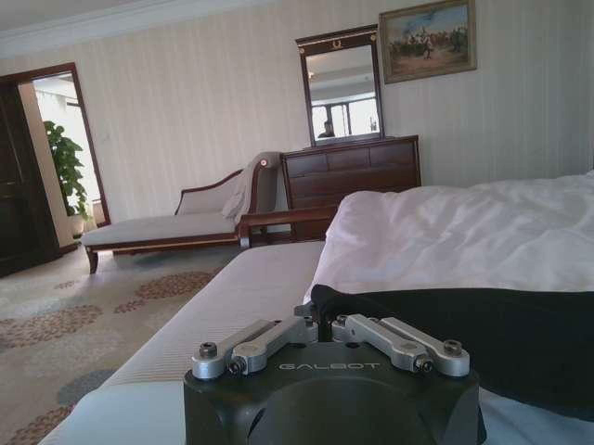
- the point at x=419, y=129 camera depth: 3418 mm
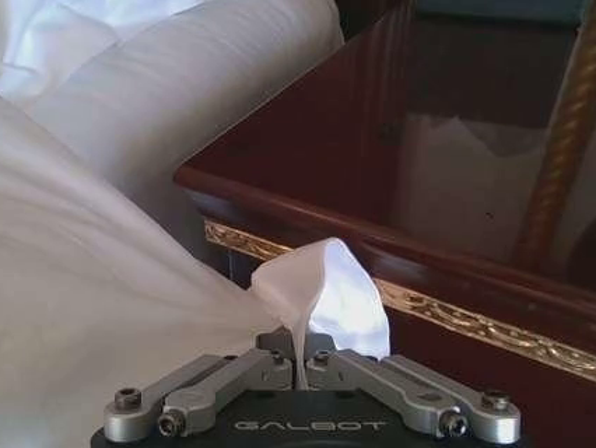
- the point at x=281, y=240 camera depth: 247 mm
